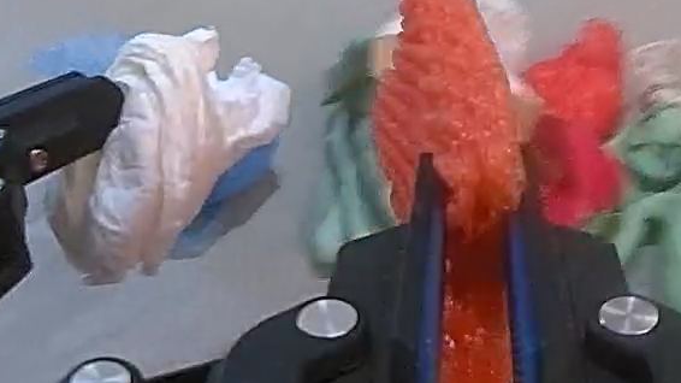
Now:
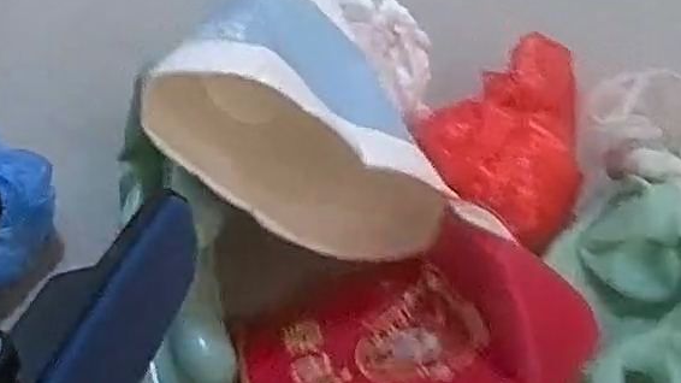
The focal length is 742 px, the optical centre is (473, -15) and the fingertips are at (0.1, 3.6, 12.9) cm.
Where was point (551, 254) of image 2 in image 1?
[602, 149]
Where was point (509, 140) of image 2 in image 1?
[578, 82]
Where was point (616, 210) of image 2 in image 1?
[644, 125]
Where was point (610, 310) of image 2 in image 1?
[636, 185]
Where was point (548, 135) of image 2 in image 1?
[603, 81]
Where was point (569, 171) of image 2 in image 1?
[616, 103]
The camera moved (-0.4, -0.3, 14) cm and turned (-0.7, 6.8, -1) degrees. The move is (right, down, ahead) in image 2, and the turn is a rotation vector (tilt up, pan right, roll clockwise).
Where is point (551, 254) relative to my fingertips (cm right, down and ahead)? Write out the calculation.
Match in image 1: (602, 149)
Lens distortion: large, but it mostly cancels out here
Without the rotation = (602, 149) rotated by (0.7, -6.8, 1) degrees = (510, 139)
Parallax in y = 139 − 254 = -115 px
Pixels from centre = 139 − (-15) = 154 px
Depth = (focal length × move down − pixels from centre × move ahead) / parallax = (742 × (-0.3) − 154 × 14) / (-115) = (-222.6 − 2156) / (-115) = -2378.6 / (-115) = 20.7 cm
Right of the camera ≈ 2.3 cm
Down from the camera ≈ 7.9 cm
Offset = (right, down, depth) − fingertips = (2.3, 7.9, 20.7) − (0.1, 3.6, 12.9) = (2.2, 4.3, 7.8) cm
Is that point where the fingertips would close? no
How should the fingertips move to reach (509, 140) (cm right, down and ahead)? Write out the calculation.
Match in image 1: (578, 82)
Lens distortion: small
Without the rotation = (578, 82) rotated by (0.7, -6.8, 1) degrees = (488, 73)
Parallax in y = 73 − 140 = -67 px
Pixels from centre = 73 − (-15) = 88 px
Depth = (focal length × move down − pixels from centre × move ahead) / parallax = (742 × (-0.3) − 88 × 14) / (-67) = (-222.6 − 1232) / (-67) = -1454.6 / (-67) = 21.7 cm
Right of the camera = (x − centre x) × depth / focal length = (509 − 473) × 21.7 / 742 = 1.1 cm
Down from the camera = (y − centre y) × depth / focal length = (140 − (-15)) × 21.7 / 742 = 4.5 cm
Offset = (right, down, depth) − fingertips = (1.1, 4.5, 21.7) − (0.1, 3.6, 12.9) = (1.0, 0.9, 8.8) cm
Is that point where the fingertips would close? no
